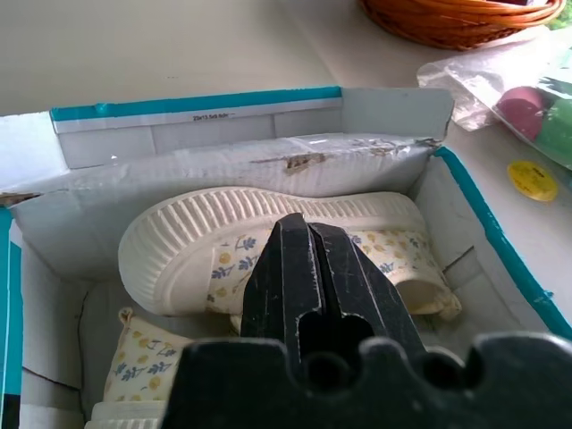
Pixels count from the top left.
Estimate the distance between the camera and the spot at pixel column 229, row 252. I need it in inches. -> around 5.6 inches
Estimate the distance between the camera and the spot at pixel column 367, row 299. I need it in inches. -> around 2.6 inches
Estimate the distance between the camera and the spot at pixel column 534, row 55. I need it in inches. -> around 14.0 inches
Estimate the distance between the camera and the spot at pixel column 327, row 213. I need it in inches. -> around 6.7 inches
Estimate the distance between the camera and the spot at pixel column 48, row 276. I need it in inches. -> around 6.0 inches
